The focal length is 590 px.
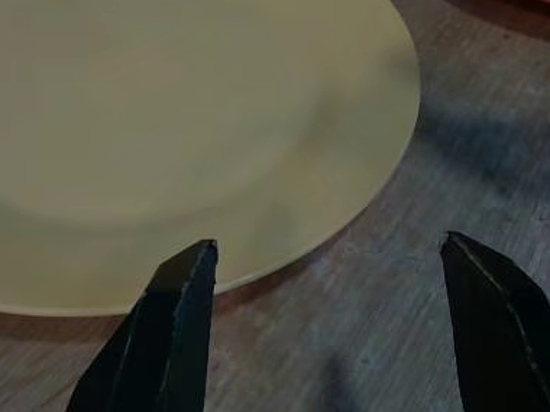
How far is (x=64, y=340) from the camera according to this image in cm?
15.6

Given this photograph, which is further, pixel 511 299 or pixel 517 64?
pixel 517 64

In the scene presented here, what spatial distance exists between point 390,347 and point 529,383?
0.286 feet

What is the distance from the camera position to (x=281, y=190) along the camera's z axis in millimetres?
176

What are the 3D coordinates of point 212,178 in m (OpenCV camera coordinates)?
(-0.019, -0.009, 0.181)

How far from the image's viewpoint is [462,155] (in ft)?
0.671

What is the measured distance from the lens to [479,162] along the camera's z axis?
20.3cm

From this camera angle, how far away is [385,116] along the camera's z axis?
0.195 meters

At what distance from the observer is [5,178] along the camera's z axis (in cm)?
17.4

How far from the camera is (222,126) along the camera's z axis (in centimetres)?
19.8

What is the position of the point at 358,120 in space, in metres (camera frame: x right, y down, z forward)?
(0.028, -0.029, 0.196)

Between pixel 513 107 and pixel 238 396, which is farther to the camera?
pixel 513 107

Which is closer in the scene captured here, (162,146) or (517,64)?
(162,146)

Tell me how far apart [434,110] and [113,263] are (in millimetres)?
130

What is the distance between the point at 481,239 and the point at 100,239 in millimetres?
115

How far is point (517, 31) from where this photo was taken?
250mm

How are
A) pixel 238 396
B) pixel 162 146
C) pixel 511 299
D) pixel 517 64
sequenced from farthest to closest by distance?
pixel 517 64
pixel 162 146
pixel 238 396
pixel 511 299

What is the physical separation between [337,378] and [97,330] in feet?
0.212

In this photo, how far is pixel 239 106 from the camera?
205 mm

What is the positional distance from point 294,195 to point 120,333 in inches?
3.88

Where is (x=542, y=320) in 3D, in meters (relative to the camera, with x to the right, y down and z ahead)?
(0.036, 0.015, 0.080)

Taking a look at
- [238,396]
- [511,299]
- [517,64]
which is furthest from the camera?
[517,64]

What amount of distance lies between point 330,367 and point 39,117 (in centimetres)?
12.3
